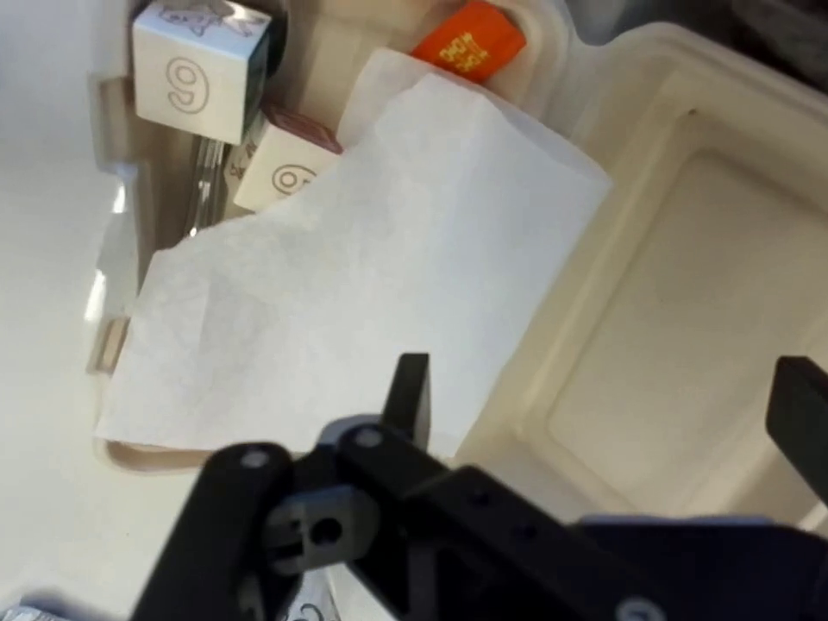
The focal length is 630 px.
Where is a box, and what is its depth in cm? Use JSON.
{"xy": [724, 320], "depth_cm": 26.2}
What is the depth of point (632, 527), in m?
0.095
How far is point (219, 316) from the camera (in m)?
0.236
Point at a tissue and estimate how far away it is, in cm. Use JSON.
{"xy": [354, 259], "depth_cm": 24.8}
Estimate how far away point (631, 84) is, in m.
0.236
